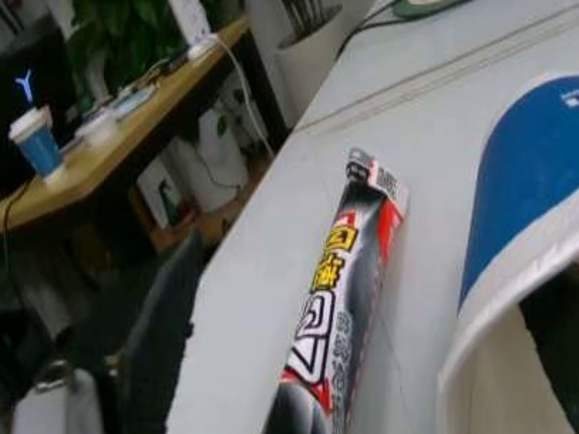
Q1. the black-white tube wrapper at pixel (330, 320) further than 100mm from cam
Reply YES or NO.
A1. YES

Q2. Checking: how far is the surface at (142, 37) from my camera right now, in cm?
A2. 228.5cm

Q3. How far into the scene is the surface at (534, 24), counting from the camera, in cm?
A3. 35.2cm

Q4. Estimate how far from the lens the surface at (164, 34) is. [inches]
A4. 89.5in

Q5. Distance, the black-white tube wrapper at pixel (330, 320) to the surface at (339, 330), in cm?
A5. 0.5cm

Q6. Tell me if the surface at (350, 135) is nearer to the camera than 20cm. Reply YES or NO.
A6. NO

